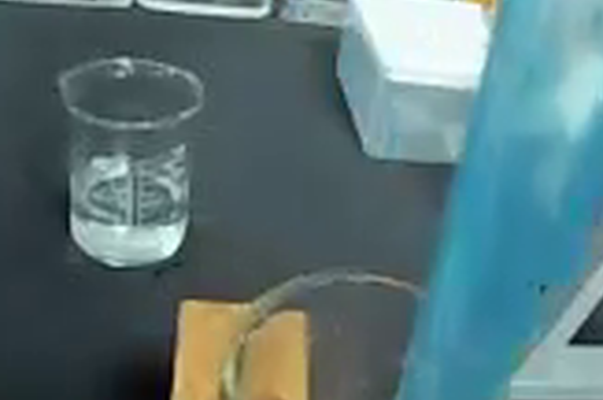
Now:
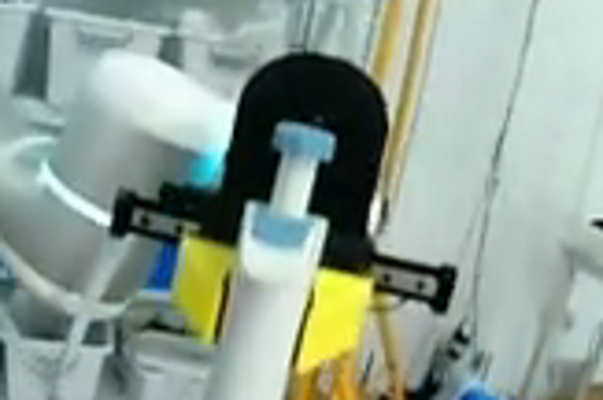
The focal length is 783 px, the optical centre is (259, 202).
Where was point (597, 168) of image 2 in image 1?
out of view
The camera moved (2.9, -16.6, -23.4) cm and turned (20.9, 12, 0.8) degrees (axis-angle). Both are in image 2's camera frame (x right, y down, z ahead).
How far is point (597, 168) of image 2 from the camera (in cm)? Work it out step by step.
Same point in image 1: out of view, so can't triangulate
Depth by eye ≈ 289.6 cm
